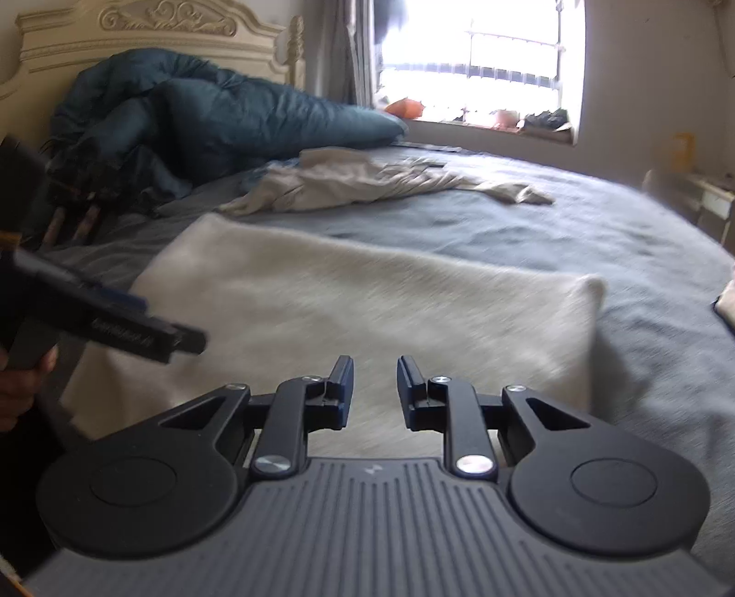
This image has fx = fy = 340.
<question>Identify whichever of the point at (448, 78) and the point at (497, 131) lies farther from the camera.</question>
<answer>Probably the point at (448, 78).</answer>
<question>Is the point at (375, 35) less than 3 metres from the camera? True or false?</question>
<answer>true</answer>
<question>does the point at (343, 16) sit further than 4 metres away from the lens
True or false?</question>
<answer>false</answer>
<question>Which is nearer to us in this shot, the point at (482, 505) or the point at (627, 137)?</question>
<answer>The point at (482, 505) is closer.</answer>
